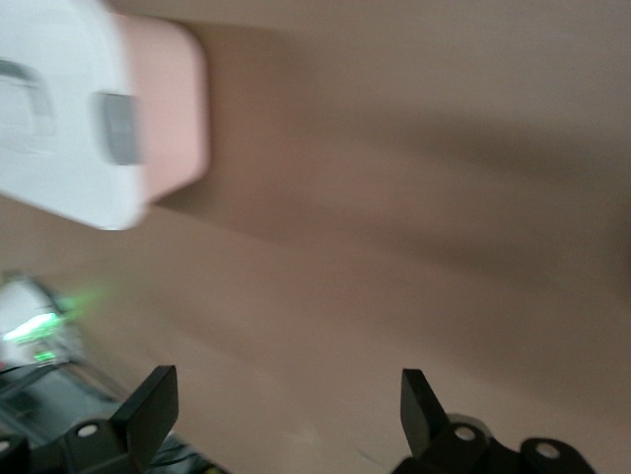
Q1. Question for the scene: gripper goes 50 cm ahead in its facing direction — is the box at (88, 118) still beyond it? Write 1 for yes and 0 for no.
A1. 0

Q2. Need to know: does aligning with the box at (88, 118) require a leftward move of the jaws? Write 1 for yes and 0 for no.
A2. 1

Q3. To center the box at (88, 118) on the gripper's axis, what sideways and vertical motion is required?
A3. left: 20.6 cm / up: 15.0 cm

